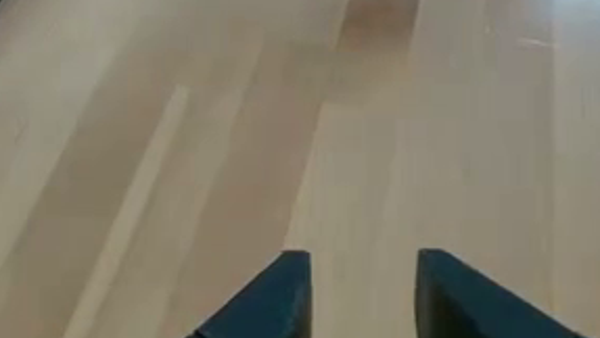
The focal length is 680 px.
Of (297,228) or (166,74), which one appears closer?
(297,228)

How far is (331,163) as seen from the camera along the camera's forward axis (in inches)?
15.41

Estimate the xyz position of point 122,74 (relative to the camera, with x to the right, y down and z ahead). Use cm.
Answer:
(-11.4, -6.1, 43.4)

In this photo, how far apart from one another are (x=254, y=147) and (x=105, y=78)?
11.2 centimetres

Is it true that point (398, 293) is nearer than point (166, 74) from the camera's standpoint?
Yes

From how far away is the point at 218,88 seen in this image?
0.427m

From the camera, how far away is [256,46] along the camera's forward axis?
0.450 m

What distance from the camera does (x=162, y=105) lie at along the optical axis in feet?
1.372

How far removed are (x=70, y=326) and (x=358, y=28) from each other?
0.265m

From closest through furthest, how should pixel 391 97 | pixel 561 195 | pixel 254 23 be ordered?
1. pixel 561 195
2. pixel 391 97
3. pixel 254 23

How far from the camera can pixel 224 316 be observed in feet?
0.263

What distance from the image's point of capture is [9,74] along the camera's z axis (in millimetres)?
433

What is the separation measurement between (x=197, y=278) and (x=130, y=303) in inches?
1.38

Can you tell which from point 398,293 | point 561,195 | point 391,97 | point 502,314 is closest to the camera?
point 502,314

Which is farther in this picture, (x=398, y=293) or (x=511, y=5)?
(x=511, y=5)

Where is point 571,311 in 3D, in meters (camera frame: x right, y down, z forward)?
(0.135, 0.071, 0.336)

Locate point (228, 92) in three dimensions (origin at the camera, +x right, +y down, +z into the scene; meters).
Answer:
(-0.045, -0.048, 0.425)

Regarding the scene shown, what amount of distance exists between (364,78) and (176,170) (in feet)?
0.440

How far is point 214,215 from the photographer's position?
1.211 feet

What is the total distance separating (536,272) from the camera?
349 millimetres

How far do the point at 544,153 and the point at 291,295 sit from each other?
0.343m

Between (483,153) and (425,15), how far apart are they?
12.3 centimetres

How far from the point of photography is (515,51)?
0.449 m
